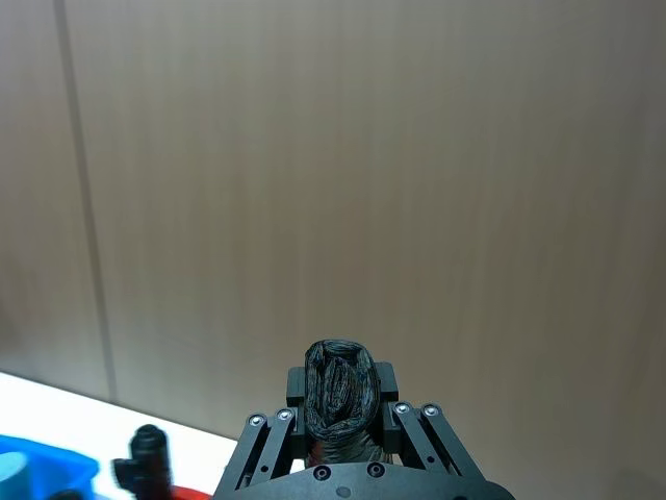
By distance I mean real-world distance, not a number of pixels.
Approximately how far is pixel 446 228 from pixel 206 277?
33.2 centimetres

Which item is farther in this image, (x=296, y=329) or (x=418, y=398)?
(x=296, y=329)

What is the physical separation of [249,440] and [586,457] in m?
0.486

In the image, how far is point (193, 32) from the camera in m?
0.493

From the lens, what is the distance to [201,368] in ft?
2.022

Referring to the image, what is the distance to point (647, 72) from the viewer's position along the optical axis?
0.359m

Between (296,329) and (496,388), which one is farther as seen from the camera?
(296,329)

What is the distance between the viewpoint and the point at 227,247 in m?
0.550

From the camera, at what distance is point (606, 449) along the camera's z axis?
44.8 cm

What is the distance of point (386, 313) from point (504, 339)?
134mm

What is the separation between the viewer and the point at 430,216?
451mm

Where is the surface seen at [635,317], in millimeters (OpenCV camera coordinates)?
(305, 67, 407)

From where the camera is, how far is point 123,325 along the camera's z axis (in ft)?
2.137

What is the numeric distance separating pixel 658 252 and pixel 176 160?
556 millimetres

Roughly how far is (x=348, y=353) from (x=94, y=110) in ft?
1.925

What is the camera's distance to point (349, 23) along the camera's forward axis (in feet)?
1.415

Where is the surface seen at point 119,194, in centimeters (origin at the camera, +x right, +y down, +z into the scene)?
(-30.7, -8.2, 59.1)

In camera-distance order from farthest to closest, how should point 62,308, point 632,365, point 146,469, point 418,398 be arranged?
point 62,308 → point 418,398 → point 632,365 → point 146,469

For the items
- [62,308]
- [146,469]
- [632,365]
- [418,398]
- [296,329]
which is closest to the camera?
[146,469]

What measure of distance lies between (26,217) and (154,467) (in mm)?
501

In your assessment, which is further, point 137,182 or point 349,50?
point 137,182

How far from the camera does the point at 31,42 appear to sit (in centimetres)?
58.0

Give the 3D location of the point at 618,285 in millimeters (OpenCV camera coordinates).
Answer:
(287, 35, 406)
